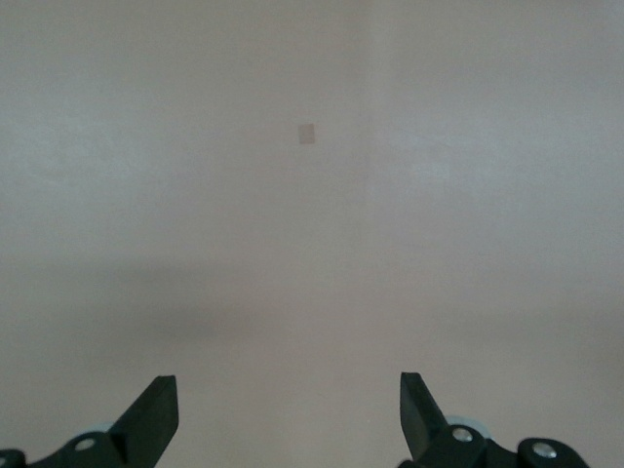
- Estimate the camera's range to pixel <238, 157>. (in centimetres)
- 57.2 centimetres
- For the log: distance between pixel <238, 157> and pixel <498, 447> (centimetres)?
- 52.7 centimetres
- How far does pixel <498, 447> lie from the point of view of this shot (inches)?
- 4.2 inches
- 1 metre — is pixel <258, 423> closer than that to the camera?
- Yes
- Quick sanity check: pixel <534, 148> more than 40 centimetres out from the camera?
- Yes
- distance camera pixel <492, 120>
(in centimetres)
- 57.7 centimetres
